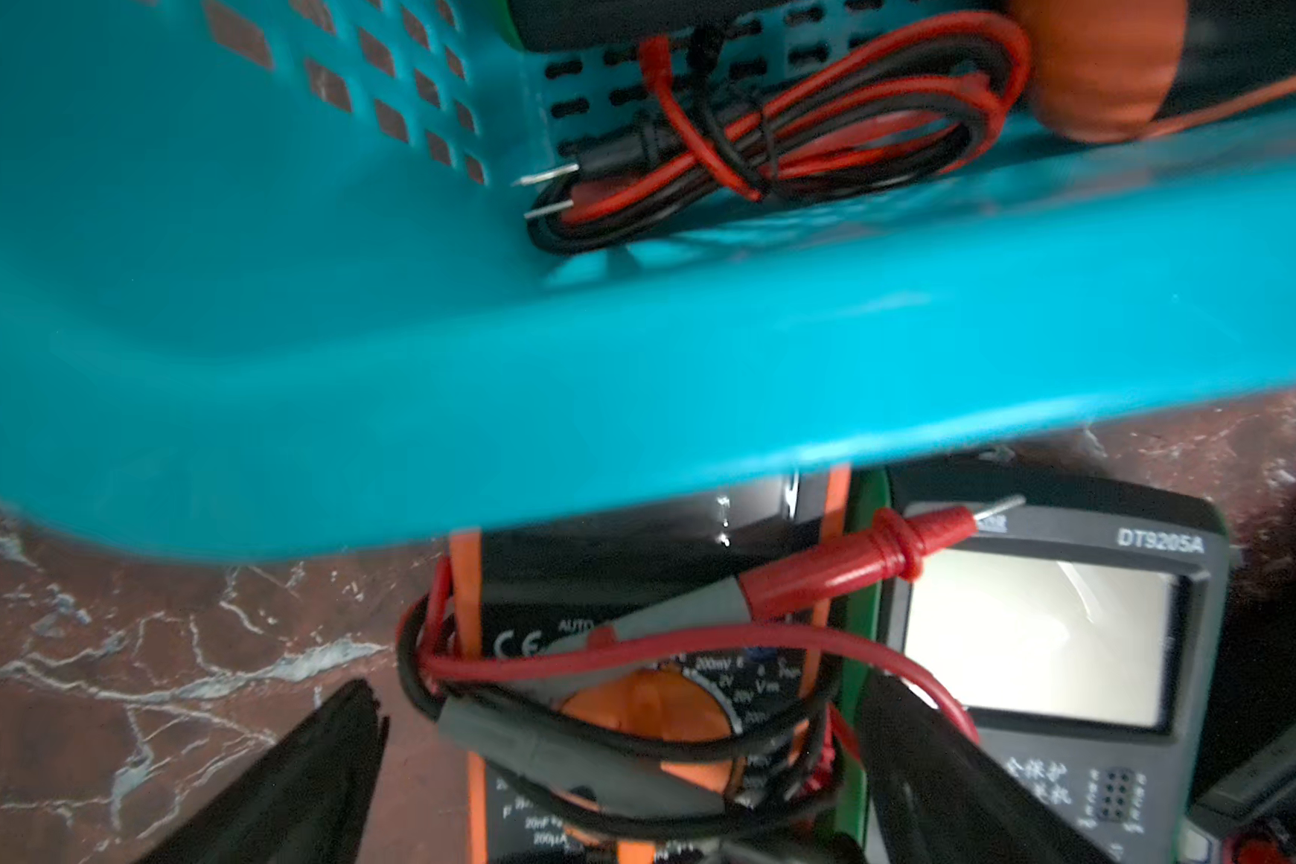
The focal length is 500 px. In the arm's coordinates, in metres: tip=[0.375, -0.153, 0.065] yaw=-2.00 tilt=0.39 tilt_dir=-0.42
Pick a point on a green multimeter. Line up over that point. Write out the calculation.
Green multimeter: at (1051, 643)
Spot straight below the gripper: (620, 697)
Gap right in the image ≈ 0.102 m
Gap up in the image ≈ -0.003 m
Image right, in the arm's axes = (cos(yaw), sin(yaw)) = (cos(-2.00), sin(-2.00)) = (-0.416, -0.909)
Image up, in the arm's axes = (-sin(yaw), cos(yaw)) = (0.909, -0.416)
Move = gap right · image right + gap up · image up = 0.102 · (-0.416, -0.909) + (-0.003) · (0.909, -0.416) = (-0.045, -0.091) m
Target = tip + move = (0.375, -0.153) + (-0.045, -0.091) = (0.330, -0.244) m
Distance to move = √((-0.045)² + (-0.091)²) = 0.102 m
Already lined up (within 0.02 m)? 0.102 ≥ 0.02, so no
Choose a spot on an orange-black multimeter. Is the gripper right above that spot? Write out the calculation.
Orange-black multimeter: at (649, 701)
Spot straight below the gripper: (620, 697)
Gap right in the image ≈ 0.006 m
Gap up in the image ≈ -0.004 m
Image right, in the arm's axes = (cos(yaw), sin(yaw)) = (cos(-2.00), sin(-2.00)) = (-0.416, -0.909)
Image up, in the arm's axes = (-sin(yaw), cos(yaw)) = (0.909, -0.416)
Move = gap right · image right + gap up · image up = 0.006 · (-0.416, -0.909) + (-0.004) · (0.909, -0.416) = (-0.006, -0.004) m
Target = tip + move = (0.375, -0.153) + (-0.006, -0.004) = (0.369, -0.157) m
Distance to move = √((-0.006)² + (-0.004)²) = 0.007 m
Lined up (within 0.02 m)? 0.007 < 0.02, so yes
